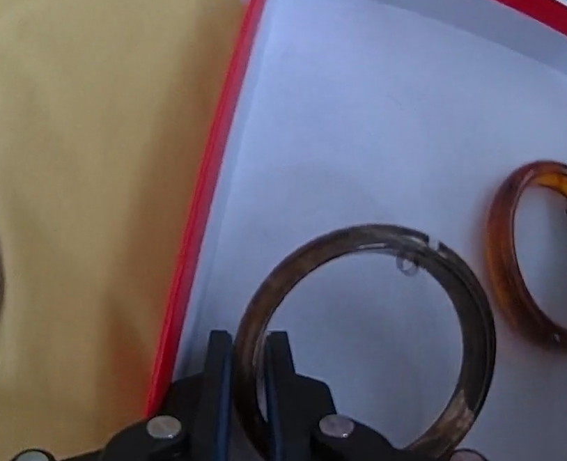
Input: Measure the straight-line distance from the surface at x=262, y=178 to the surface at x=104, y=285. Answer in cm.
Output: 6 centimetres
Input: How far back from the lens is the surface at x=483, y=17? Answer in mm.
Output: 158 millimetres
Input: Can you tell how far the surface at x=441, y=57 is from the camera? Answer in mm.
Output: 161 millimetres
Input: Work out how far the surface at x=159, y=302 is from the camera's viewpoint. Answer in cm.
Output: 12 centimetres
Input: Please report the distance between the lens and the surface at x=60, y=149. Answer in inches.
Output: 5 inches
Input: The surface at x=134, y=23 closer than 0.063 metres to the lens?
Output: nope
